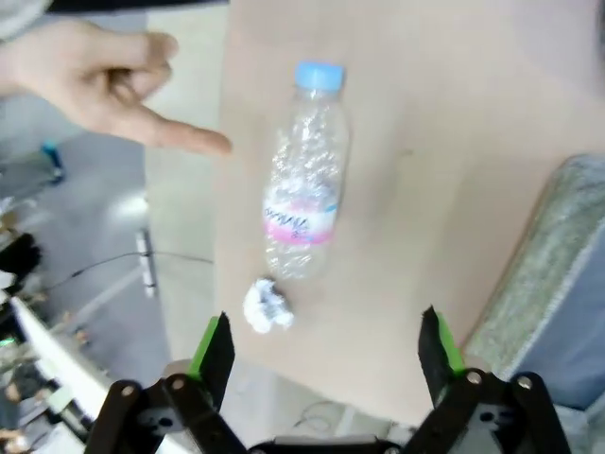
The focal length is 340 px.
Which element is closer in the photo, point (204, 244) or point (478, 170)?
point (478, 170)

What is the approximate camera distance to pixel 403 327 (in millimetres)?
318

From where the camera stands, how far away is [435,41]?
19.8 cm

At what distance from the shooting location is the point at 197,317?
2.023 metres

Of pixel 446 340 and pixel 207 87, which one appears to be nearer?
pixel 446 340

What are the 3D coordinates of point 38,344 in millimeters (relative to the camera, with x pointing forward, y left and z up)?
(1226, 1284, -537)

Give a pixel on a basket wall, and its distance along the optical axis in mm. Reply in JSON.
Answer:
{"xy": [557, 246], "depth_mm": 171}

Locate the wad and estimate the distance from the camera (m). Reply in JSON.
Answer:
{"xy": [267, 306], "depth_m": 0.350}

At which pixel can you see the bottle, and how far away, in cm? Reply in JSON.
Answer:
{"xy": [304, 189], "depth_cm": 24.5}

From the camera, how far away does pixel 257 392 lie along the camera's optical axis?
83.82 inches

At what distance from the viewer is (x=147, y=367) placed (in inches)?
107.16

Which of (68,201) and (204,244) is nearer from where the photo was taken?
(204,244)

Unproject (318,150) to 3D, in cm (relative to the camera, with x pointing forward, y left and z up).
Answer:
(24.3, -0.9, 5.9)

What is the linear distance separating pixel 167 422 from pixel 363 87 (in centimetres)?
23.6

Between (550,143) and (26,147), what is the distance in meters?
3.017

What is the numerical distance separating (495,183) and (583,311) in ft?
0.485

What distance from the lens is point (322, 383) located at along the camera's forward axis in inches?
16.10

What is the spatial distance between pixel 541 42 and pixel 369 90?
13.4 cm

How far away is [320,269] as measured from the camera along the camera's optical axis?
325mm

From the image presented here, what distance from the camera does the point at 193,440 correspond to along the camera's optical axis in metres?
0.074
